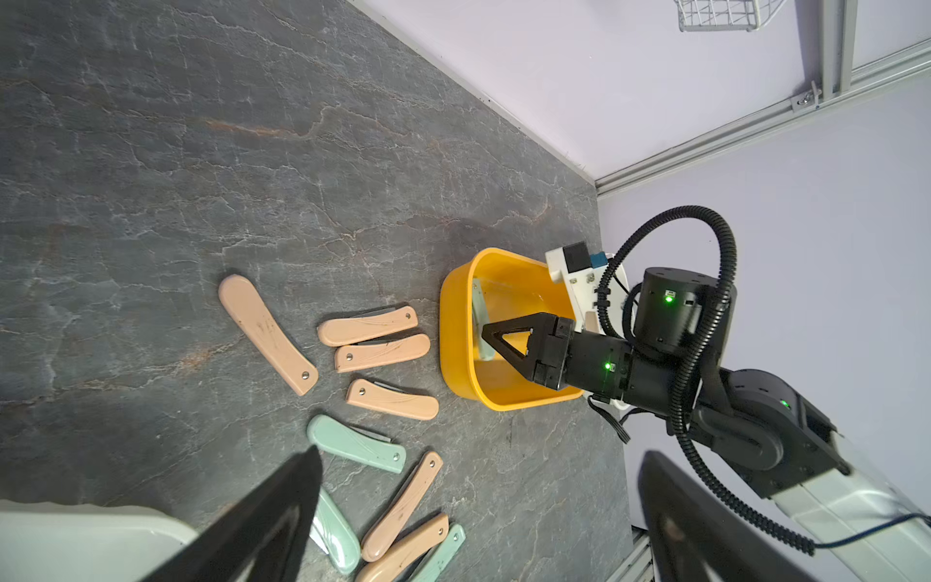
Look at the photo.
230 mm forward along the gripper axis — would that still leave it short of the loose knives? True or false?
Answer: False
Relative to the gripper, how far over to the left or right is the loose knives, in millimetres? Roughly is fine.
Answer: Left by 80 mm
